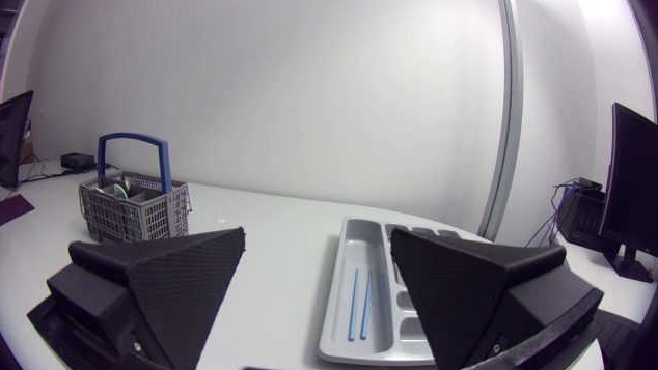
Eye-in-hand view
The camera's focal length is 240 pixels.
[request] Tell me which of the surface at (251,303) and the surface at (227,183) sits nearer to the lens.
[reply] the surface at (251,303)
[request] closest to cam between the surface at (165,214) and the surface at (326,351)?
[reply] the surface at (326,351)
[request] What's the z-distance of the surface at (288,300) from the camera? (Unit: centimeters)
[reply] 32.0 centimeters
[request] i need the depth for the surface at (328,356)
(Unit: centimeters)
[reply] 20.0 centimeters
